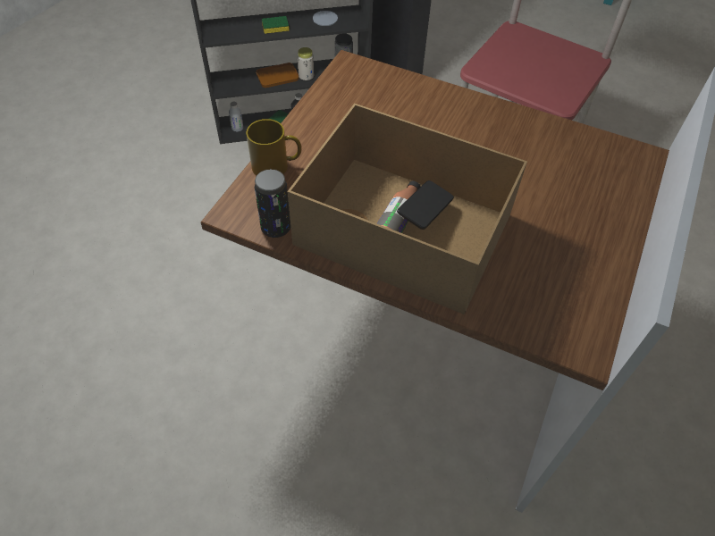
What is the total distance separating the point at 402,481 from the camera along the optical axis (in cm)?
190.6

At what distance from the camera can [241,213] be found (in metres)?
1.464

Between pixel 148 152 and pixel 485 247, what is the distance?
6.282 feet

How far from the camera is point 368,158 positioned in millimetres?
1542

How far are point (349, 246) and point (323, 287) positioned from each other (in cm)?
100.4

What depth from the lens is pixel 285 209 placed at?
136.3 cm

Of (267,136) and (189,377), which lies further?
(189,377)

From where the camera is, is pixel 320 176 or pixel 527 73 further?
pixel 527 73

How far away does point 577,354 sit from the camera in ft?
4.152

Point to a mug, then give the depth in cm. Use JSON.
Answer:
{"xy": [270, 151], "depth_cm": 145.6}

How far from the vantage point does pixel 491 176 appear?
1.408 m

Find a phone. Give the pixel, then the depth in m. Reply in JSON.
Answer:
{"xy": [424, 205], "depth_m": 1.408}

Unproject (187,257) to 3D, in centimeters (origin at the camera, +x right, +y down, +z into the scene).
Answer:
(-62.7, -3.8, 237.6)

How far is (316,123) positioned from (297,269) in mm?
810

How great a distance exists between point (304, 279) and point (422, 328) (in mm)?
461

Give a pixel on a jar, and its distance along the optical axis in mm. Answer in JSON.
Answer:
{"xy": [273, 203], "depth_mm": 1325}

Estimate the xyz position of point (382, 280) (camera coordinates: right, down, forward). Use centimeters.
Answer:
(5.2, 2.5, 135.6)

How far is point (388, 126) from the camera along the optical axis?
1436 mm

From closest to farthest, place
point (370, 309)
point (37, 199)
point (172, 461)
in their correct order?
point (172, 461), point (370, 309), point (37, 199)

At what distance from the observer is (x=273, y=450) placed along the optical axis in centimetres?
195.2
